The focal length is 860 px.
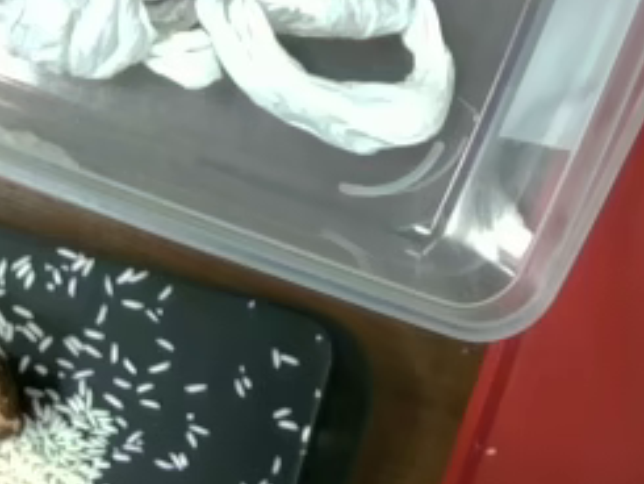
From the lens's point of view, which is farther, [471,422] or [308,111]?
[471,422]

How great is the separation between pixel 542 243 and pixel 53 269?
17.0 centimetres

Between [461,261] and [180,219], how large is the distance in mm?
120

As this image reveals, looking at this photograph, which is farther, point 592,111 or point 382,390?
point 382,390

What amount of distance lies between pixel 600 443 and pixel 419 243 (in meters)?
0.10

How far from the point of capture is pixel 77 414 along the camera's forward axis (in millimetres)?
299

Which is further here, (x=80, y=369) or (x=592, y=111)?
(x=80, y=369)

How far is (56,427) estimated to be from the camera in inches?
11.80

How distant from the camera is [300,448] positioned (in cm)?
30.3

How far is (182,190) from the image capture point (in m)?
0.29

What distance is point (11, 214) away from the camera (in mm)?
294

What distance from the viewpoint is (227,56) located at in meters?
0.26

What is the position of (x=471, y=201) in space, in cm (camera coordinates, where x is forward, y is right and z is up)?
(29.2, 5.2, 1.4)

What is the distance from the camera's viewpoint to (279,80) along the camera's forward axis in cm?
26.0

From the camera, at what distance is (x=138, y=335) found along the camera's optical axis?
0.975 feet

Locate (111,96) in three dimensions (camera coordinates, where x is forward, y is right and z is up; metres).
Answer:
(0.287, -0.067, 0.048)

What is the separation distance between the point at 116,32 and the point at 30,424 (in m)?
0.13

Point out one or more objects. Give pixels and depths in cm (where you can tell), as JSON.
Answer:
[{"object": "black tray", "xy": [232, 461], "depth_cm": 30.3}, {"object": "clear tub", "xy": [629, 64]}]
